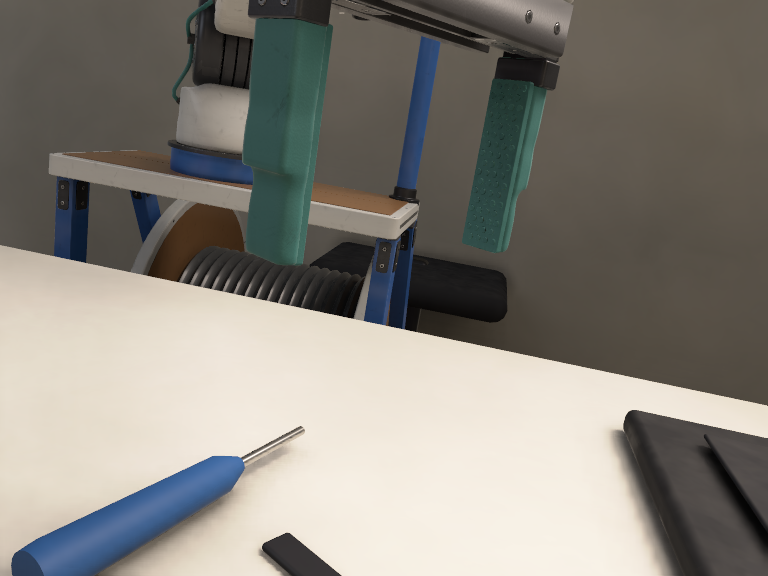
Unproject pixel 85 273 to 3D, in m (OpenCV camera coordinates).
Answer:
(-0.328, -0.016, 0.721)

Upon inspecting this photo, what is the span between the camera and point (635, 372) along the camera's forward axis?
2.011 meters

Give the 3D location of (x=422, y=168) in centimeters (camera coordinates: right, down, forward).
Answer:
(11.7, -36.2, 198.6)

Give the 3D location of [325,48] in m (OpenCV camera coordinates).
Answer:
(-0.018, -0.072, 0.196)

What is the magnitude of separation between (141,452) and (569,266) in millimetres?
1737

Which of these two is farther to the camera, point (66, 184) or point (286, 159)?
point (66, 184)

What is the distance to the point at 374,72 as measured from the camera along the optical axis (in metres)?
1.948

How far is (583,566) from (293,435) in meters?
0.185

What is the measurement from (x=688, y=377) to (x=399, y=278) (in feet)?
4.100

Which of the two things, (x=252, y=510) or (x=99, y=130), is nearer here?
(x=252, y=510)

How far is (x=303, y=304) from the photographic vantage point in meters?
1.236

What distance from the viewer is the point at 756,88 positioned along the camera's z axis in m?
1.782

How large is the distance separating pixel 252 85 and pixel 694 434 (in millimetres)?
445

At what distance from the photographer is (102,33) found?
6.779 feet

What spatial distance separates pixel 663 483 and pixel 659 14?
171.2 cm

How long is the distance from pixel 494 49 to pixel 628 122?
1.422 feet

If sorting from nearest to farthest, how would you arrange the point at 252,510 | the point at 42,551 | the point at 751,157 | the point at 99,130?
the point at 42,551 < the point at 252,510 < the point at 751,157 < the point at 99,130

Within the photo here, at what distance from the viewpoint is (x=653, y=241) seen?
191.6 cm

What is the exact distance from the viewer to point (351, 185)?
2.035 metres

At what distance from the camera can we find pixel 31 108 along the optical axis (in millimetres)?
2165

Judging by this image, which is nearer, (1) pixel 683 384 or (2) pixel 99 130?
(1) pixel 683 384

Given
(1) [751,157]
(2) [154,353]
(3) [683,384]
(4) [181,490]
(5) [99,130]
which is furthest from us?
(5) [99,130]

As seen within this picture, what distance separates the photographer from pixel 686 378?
1.988 meters
